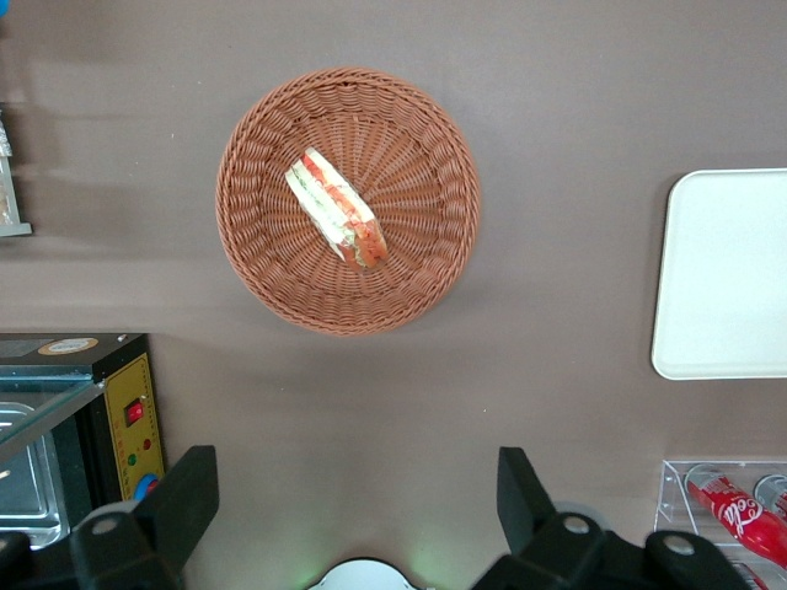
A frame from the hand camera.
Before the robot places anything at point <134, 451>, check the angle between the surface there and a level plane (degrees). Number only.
90
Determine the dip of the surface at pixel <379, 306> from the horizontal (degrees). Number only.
57
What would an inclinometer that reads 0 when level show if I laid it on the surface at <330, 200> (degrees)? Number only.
48
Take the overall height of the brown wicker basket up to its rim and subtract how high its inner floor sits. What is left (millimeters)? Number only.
47
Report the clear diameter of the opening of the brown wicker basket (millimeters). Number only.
273
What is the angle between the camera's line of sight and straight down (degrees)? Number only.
13
